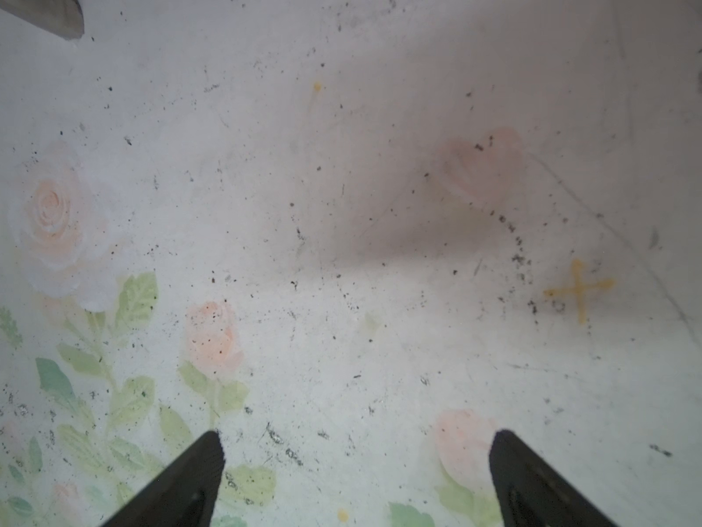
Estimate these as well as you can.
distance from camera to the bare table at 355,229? 15.4 cm.
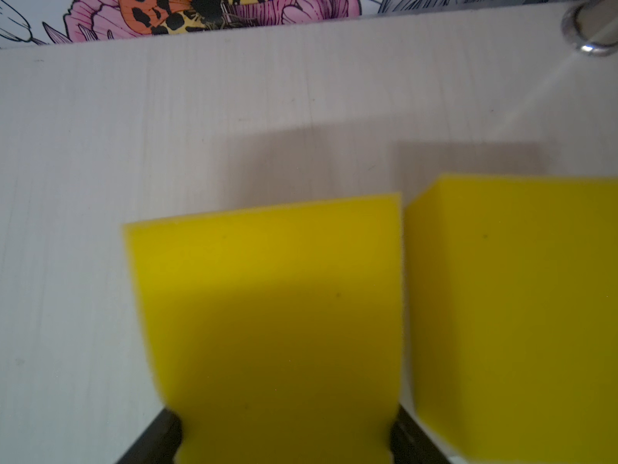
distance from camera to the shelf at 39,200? 12.1 cm.
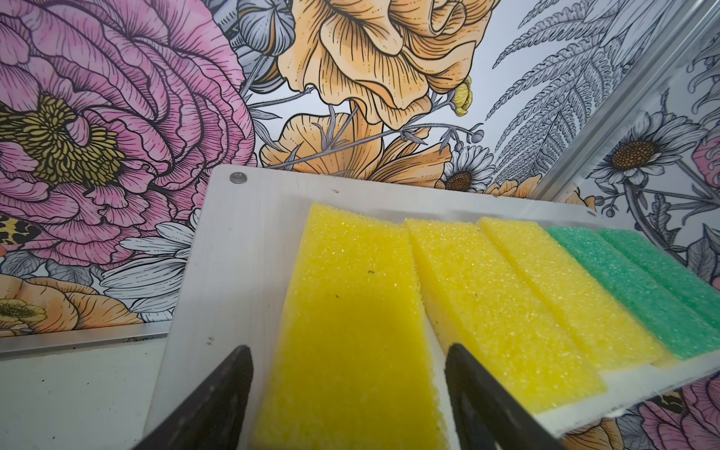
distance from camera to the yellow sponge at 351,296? 11.7 cm.
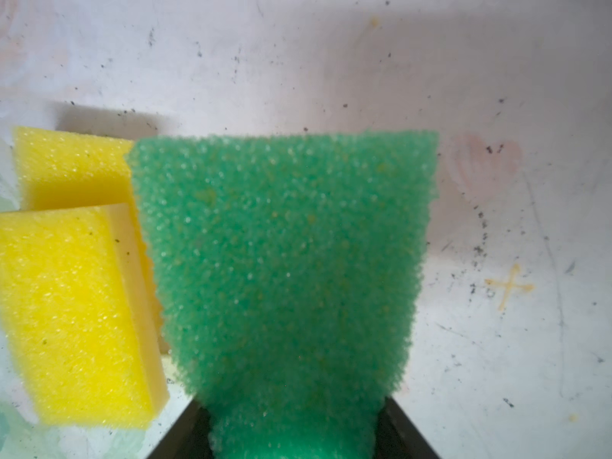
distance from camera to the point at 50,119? 14.6 cm.
